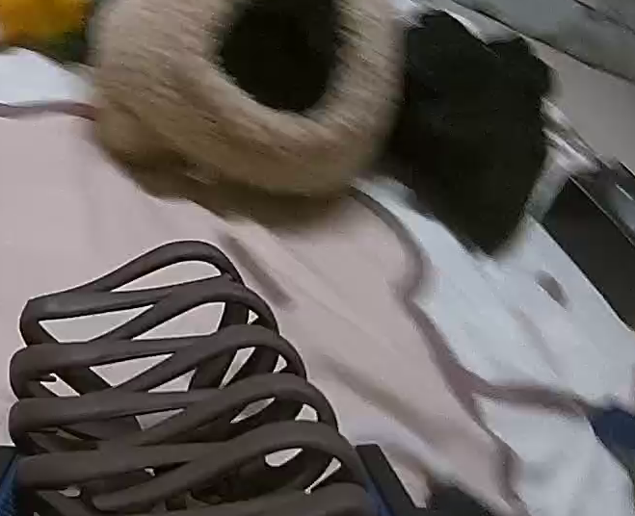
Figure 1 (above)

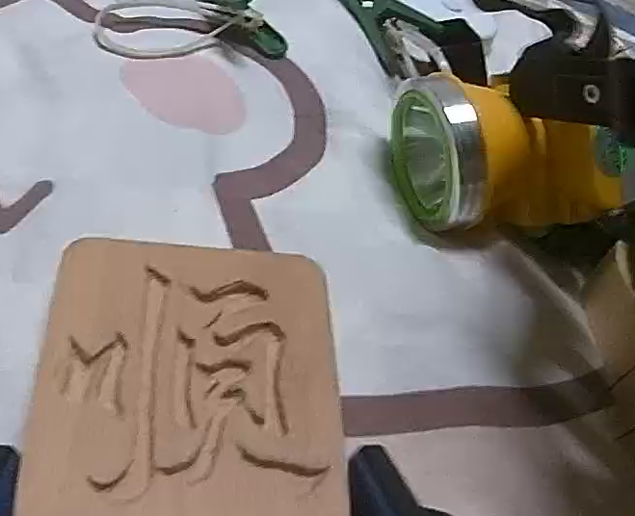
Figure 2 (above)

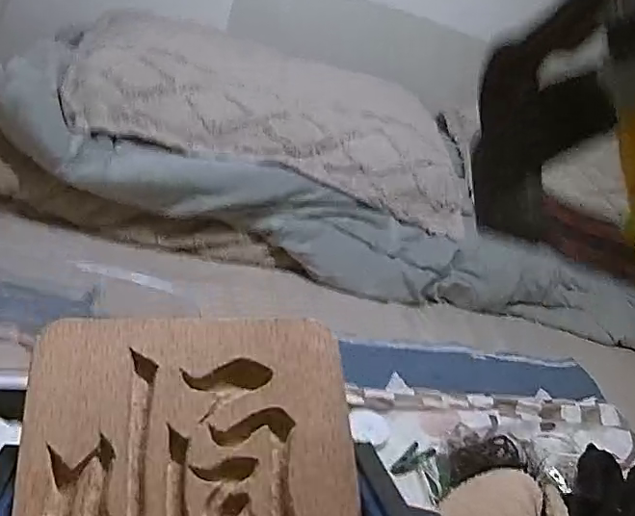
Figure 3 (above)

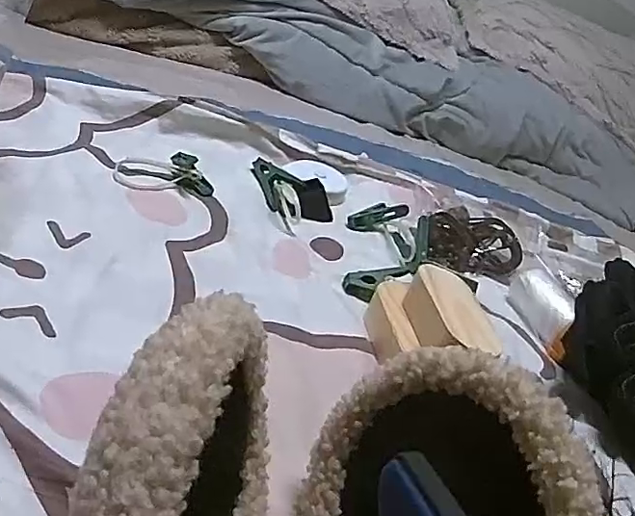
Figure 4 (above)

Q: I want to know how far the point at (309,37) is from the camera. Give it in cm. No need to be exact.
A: ~77 cm
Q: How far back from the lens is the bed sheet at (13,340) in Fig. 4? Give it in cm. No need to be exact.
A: ~24 cm
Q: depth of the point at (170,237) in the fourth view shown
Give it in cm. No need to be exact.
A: ~37 cm
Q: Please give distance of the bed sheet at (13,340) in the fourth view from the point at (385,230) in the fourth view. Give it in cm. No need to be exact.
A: ~31 cm
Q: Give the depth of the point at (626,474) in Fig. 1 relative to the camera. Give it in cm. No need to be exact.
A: ~25 cm
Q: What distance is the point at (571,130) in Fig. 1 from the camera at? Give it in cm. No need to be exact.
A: ~51 cm
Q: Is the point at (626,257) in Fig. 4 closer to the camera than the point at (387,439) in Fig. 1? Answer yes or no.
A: no
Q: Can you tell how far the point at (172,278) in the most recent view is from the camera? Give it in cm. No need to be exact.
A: ~33 cm
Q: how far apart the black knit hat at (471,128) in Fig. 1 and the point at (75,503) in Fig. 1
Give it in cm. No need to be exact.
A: ~27 cm
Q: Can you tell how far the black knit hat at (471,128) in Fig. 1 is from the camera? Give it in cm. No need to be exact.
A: ~31 cm
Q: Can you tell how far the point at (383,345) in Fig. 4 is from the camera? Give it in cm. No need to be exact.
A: ~34 cm
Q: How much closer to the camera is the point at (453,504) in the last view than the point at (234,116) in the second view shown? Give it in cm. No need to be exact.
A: 10 cm
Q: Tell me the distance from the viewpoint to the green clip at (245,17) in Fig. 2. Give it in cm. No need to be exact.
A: ~22 cm
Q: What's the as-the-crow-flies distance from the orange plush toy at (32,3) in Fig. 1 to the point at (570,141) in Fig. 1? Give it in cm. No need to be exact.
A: ~43 cm
